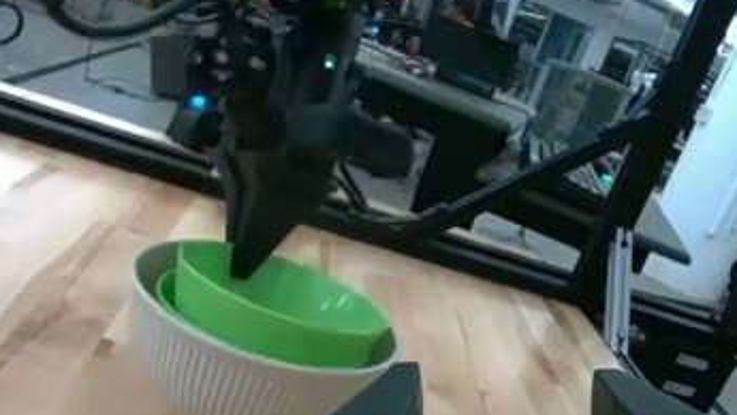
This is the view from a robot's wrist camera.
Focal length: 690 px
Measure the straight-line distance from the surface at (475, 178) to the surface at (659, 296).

33 cm.

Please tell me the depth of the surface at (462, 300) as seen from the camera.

71 cm.

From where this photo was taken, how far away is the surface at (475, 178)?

107 cm.

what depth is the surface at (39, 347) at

41 cm.

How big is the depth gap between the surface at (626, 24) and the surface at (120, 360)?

364 cm.

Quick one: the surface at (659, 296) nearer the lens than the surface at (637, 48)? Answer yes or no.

Yes.

